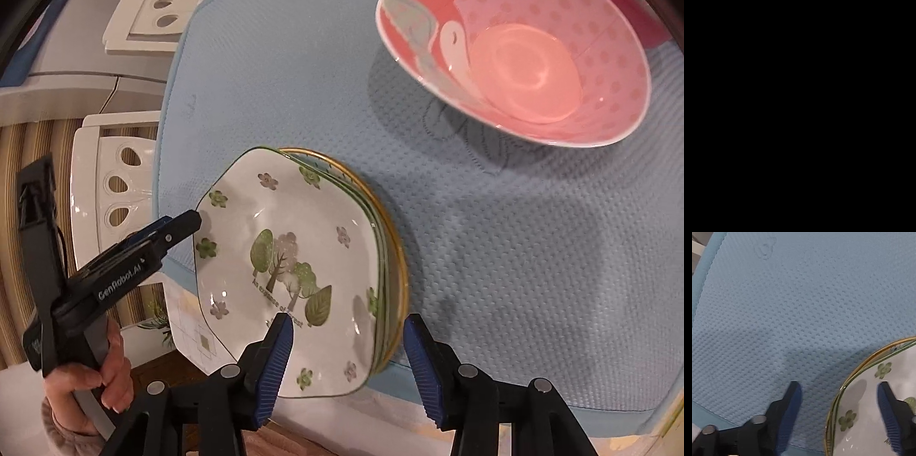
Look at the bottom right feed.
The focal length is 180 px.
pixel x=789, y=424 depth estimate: 9.2 centimeters
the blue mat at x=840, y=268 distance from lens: 16.5 centimeters
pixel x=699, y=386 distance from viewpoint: 17.8 centimeters
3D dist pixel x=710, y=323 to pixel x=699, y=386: 7.3 centimeters
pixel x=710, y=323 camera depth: 18.2 centimeters
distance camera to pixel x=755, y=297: 17.5 centimeters
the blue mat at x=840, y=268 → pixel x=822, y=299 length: 3.8 centimeters
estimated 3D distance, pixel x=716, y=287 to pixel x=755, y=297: 5.6 centimeters
